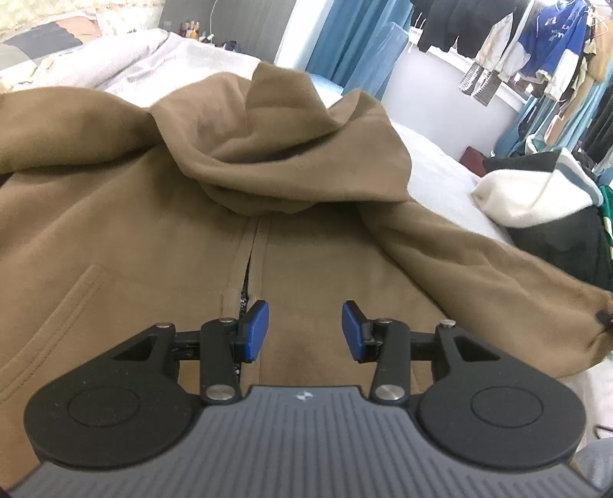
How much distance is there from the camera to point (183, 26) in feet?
3.27

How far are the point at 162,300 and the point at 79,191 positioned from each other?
0.514 feet

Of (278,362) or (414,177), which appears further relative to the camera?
(414,177)

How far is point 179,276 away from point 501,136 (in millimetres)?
2807

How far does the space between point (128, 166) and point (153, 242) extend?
0.394ft

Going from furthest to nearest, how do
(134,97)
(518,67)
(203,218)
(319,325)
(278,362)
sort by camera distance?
(518,67) → (134,97) → (203,218) → (319,325) → (278,362)

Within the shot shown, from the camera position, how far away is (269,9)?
109.5cm

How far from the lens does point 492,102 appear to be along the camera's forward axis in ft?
6.20

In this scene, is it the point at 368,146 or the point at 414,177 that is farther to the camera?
the point at 414,177

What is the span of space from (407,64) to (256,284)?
2.37 metres

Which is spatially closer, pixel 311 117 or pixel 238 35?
pixel 311 117

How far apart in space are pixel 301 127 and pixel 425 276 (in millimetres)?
189

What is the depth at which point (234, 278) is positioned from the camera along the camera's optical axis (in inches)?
8.95

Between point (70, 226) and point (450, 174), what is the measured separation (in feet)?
2.35

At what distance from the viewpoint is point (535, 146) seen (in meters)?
1.38

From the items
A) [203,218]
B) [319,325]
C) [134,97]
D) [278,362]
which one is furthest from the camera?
[134,97]

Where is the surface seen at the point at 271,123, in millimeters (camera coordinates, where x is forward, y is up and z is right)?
(240, 107, -32)

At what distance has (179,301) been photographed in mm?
193

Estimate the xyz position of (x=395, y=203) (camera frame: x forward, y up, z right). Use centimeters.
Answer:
(29.5, 4.2, 9.3)

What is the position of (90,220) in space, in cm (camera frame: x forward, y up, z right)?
(20.6, 2.1, -19.6)

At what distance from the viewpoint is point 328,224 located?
0.32 meters

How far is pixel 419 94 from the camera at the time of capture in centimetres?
203.7

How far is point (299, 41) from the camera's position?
57.06 inches
